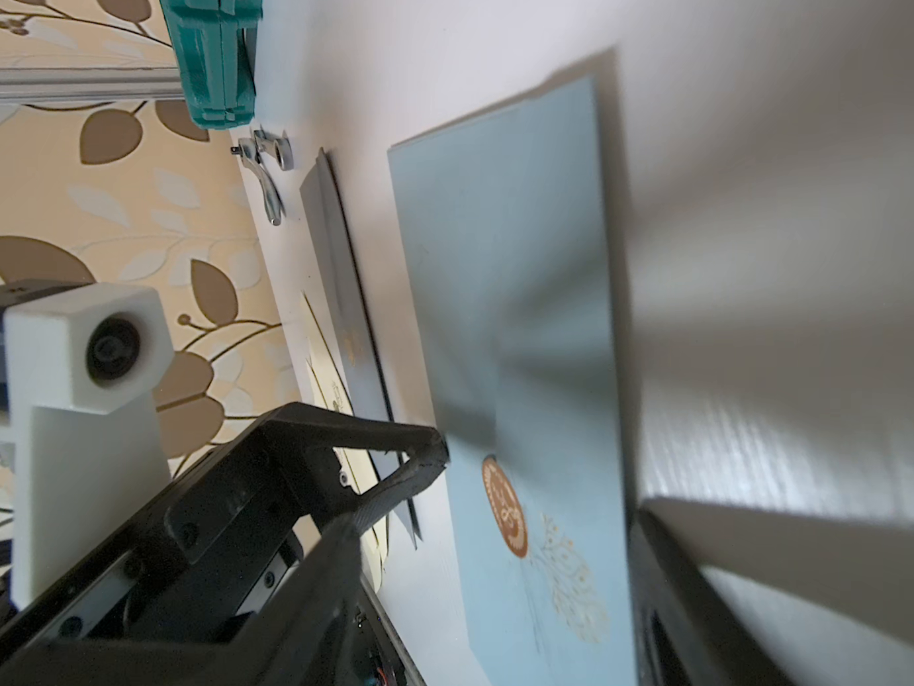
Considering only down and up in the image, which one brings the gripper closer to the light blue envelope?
up
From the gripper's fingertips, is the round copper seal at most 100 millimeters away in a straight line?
yes
